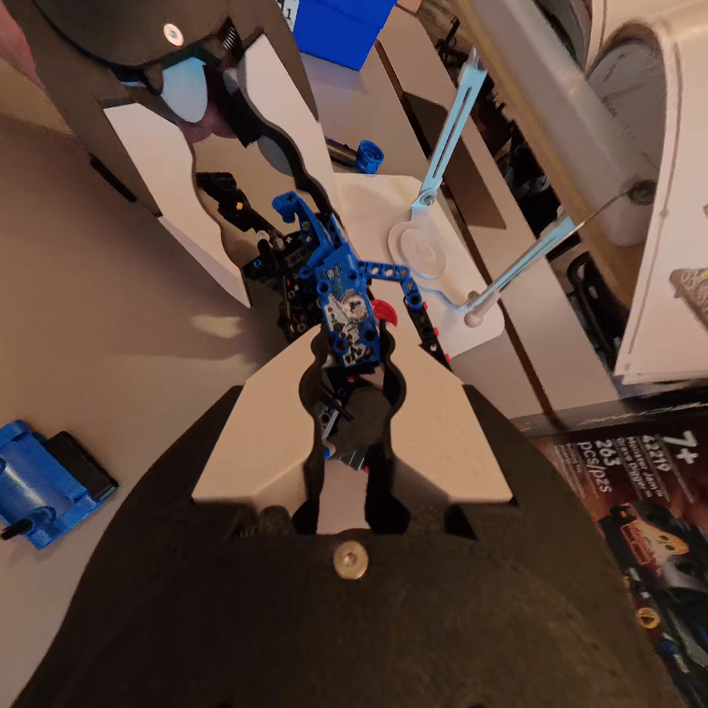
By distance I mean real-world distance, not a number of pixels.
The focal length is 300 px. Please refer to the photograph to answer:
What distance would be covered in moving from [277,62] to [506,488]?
202 millimetres

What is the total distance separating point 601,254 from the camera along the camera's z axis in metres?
0.154

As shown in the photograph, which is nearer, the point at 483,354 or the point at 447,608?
the point at 447,608

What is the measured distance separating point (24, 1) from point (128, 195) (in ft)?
0.204

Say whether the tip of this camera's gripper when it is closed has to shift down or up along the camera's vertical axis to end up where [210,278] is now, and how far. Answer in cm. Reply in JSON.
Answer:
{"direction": "up", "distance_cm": 4.1}

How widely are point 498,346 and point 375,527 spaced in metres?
0.238

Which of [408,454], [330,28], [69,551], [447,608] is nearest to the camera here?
[447,608]

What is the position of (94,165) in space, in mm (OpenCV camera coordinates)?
(-123, -90, 141)

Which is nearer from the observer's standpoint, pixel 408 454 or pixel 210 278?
pixel 408 454

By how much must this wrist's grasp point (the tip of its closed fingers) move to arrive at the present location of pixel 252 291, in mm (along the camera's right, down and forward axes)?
(-79, -33, 76)

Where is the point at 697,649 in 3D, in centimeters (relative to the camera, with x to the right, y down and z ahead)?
(15.6, 13.4, 13.5)

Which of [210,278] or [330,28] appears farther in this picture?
[330,28]

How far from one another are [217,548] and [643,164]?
20.9 centimetres

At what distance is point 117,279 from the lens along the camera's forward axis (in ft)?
0.624

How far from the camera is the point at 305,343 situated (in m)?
0.115

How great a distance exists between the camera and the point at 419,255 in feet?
1.034

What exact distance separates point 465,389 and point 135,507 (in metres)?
0.088

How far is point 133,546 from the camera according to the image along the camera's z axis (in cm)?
5.4

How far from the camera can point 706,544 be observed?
0.129 metres

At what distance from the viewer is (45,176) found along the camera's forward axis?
0.194 meters

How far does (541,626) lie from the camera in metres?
0.043

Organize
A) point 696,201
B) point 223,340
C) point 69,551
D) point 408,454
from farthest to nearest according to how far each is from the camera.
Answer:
point 223,340 → point 69,551 → point 696,201 → point 408,454

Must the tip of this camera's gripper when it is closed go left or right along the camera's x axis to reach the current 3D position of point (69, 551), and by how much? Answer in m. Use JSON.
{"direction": "left", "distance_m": 0.134}

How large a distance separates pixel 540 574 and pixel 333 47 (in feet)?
1.800

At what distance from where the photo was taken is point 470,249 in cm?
38.5

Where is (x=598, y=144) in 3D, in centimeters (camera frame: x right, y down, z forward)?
(11.5, -9.9, 14.0)

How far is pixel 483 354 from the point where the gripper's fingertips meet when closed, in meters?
0.219
